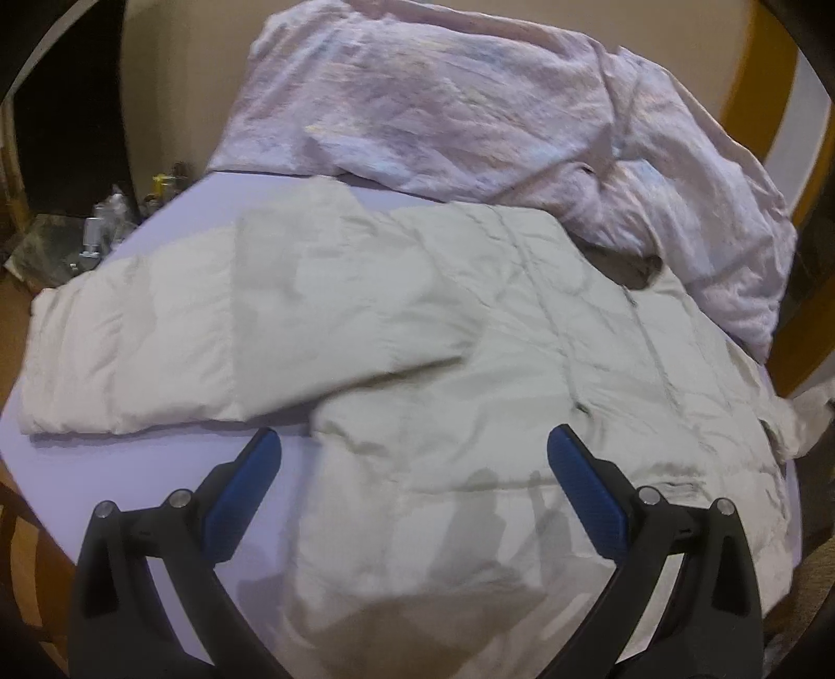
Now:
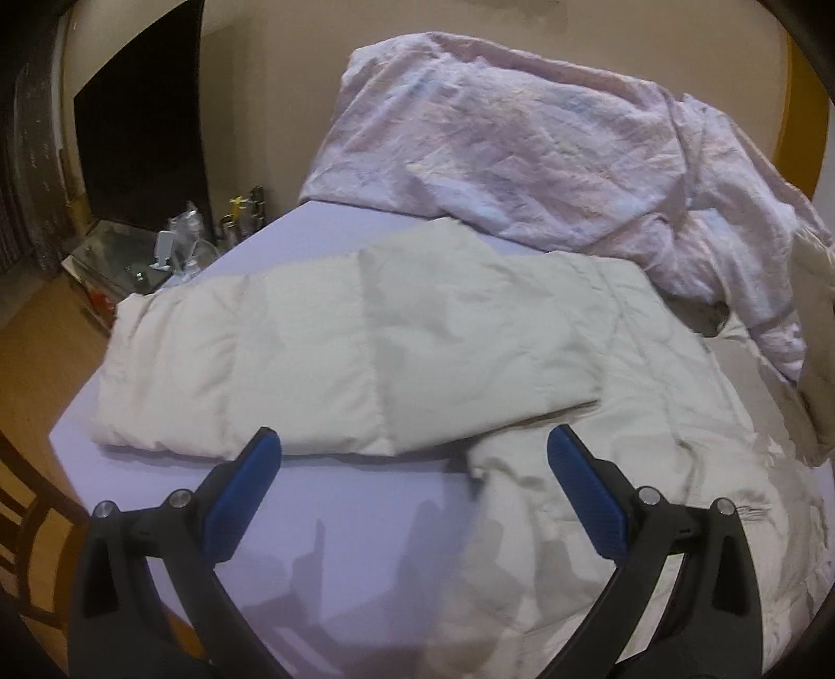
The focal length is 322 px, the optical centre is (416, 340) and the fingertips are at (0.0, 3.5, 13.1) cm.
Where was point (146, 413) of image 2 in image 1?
[54, 399]
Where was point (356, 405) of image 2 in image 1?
[211, 371]
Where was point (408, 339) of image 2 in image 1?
[260, 302]
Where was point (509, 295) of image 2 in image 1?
[365, 248]
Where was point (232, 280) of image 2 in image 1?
[123, 263]
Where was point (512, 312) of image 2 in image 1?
[365, 264]
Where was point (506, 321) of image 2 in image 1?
[356, 275]
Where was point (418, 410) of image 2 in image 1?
[263, 373]
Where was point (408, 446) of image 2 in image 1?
[254, 411]
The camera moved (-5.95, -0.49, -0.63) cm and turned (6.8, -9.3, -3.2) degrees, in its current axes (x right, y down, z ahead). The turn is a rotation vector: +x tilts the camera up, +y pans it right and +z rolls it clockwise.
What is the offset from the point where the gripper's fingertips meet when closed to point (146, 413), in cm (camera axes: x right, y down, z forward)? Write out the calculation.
Match in image 1: (54, 399)
Lens distortion: too large to triangulate
Estimated depth ≈ 14.9 cm
Right of the camera ≈ -17.5 cm
Down from the camera ≈ 4.7 cm
From the fingertips = (right, down, depth) - fingertips = (-17.5, 4.7, 14.9) - (0.0, 3.5, 13.1) = (-17.5, 1.2, 1.8) cm
If I closed now, would that point be between the fingertips? no
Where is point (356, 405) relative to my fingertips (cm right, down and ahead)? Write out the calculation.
Match in image 1: (211, 371)
Lens distortion: too large to triangulate
Estimated depth ≈ 18.2 cm
Right of the camera = (x - centre x) * depth / focal length = (356 - 416) * 18.2 / 322 = -3.4 cm
Down from the camera = (y - centre y) * depth / focal length = (405 - 340) * 18.2 / 322 = 3.7 cm
From the fingertips = (right, down, depth) - fingertips = (-3.4, 3.7, 18.2) - (0.0, 3.5, 13.1) = (-3.4, 0.2, 5.1) cm
If I closed now, would that point be between the fingertips? no
